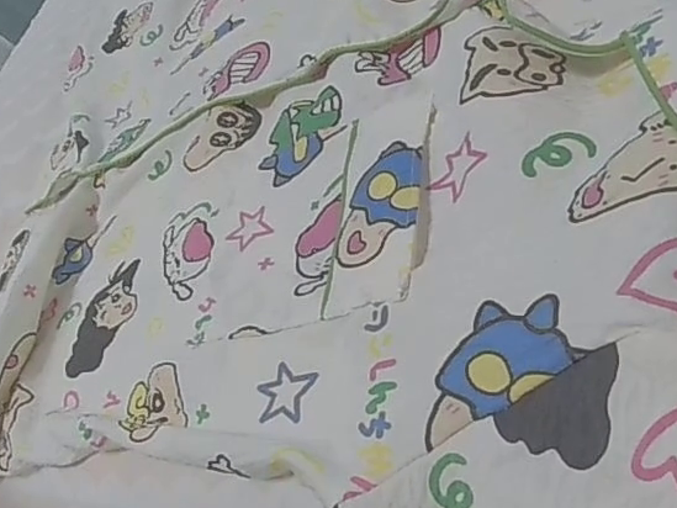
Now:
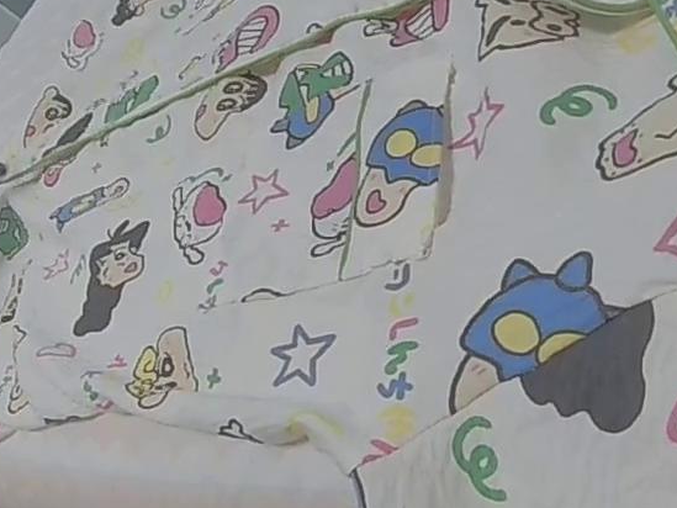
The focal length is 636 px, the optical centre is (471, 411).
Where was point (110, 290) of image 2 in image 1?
[104, 331]
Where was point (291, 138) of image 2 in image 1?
[278, 176]
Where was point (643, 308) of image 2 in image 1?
[607, 350]
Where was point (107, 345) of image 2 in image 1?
[101, 383]
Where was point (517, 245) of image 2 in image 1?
[488, 287]
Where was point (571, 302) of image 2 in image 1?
[540, 344]
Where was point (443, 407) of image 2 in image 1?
[419, 445]
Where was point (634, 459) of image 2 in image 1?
[601, 495]
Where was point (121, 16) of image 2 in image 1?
[113, 45]
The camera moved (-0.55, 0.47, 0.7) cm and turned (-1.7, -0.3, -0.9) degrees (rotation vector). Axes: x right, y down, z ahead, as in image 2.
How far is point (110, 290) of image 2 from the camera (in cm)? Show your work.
In image 1: (104, 331)
Lens distortion: too large to triangulate
Depth ~ 28.9 cm
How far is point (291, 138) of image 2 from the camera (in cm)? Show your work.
In image 1: (278, 176)
Lens distortion: too large to triangulate
Depth ~ 25.6 cm
